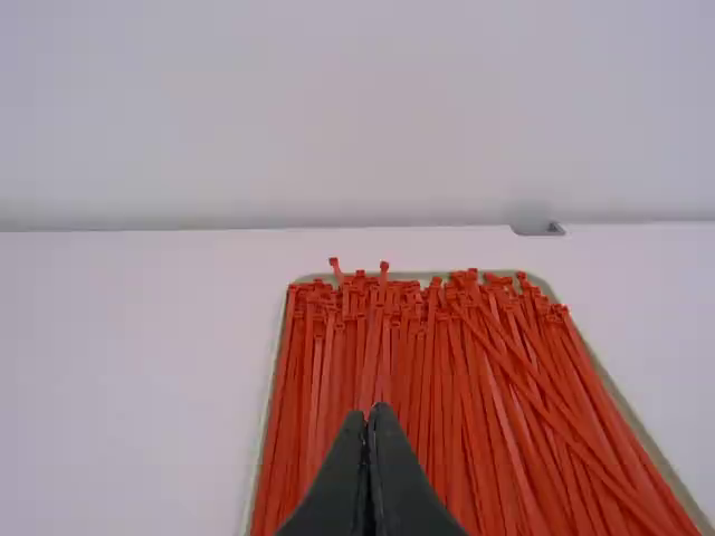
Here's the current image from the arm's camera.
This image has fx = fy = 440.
**For this image, determine the depth of the surface at (306,209). (Unit: centimetres) A rough figure will do.**
58 centimetres

**For this image, determine the depth of the surface at (460,516). (Unit: centimetres) A rough figure will do.**
25 centimetres

**For this image, determine the depth of the surface at (213,57). (Unit: centimetres) A rough figure will do.**
48 centimetres

**For this image, determine the depth of the surface at (627,488). (Unit: centimetres) A rough figure will do.**
26 centimetres

